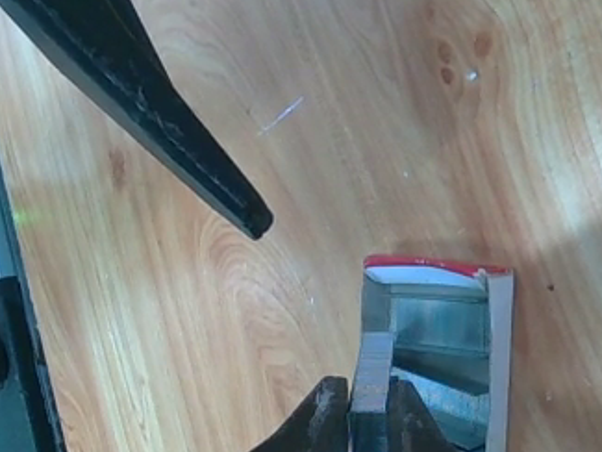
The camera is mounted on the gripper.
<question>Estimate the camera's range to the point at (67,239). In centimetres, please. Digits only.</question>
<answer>33.8</answer>
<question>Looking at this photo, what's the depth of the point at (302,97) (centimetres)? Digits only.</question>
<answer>20.7</answer>
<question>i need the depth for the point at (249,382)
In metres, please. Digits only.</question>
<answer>0.229</answer>
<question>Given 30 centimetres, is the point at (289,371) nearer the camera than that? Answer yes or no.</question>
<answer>yes</answer>
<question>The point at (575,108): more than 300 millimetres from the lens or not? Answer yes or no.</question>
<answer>no</answer>
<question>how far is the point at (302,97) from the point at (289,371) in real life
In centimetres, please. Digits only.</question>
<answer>7.9</answer>
